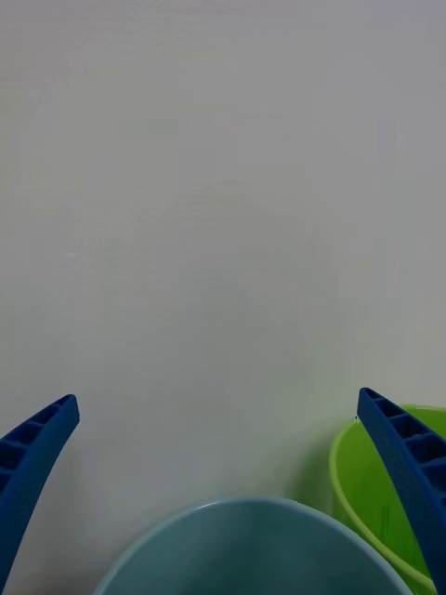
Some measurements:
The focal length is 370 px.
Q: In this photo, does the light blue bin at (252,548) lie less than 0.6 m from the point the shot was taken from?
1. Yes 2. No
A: 1.
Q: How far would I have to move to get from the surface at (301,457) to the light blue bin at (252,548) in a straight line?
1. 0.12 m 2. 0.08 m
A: 2.
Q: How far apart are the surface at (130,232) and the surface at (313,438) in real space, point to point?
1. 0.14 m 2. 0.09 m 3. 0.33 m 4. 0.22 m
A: 4.
